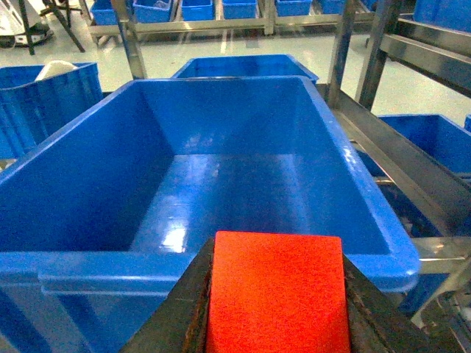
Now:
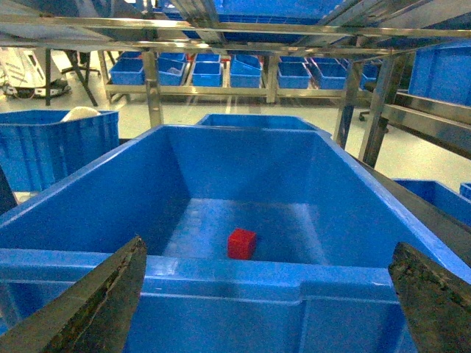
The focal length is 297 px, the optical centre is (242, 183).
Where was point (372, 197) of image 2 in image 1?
[337, 160]
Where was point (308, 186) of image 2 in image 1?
[294, 136]
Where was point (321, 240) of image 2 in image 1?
[303, 193]
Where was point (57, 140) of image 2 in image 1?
[30, 104]
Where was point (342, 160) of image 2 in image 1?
[318, 114]
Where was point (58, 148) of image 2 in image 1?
[33, 112]
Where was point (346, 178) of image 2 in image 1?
[320, 134]
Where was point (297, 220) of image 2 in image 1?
[282, 173]
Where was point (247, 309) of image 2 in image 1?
hidden
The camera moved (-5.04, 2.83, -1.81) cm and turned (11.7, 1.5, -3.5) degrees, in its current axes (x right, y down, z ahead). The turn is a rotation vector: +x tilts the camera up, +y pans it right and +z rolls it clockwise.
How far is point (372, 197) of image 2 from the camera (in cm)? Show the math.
Match in image 1: (337, 160)
Lens distortion: small
Corrected for the turn = (337, 160) rotated by (-11.7, -1.5, 3.5) degrees = (328, 226)
Shift in x = 328 - 372 = -44 px
Pixels from centre = 328 - 242 = 86 px
Depth = (focal length · move right - pixels from centre · move ahead) / shift = (297 · (-5.04) - 86 · (-1.81)) / (-44) = (-1496.88 - (-155.66)) / (-44) = -1341.22 / (-44) = 30.5 cm
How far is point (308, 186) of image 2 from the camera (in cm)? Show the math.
Match in image 1: (294, 136)
Lens distortion: small
Corrected for the turn = (294, 136) rotated by (-11.7, -1.5, 3.5) degrees = (286, 200)
Shift in x = 286 - 308 = -22 px
Pixels from centre = 286 - 242 = 44 px
Depth = (focal length · move right - pixels from centre · move ahead) / shift = (297 · (-5.04) - 44 · (-1.81)) / (-22) = (-1496.88 - (-79.64)) / (-22) = -1417.24 / (-22) = 64.4 cm
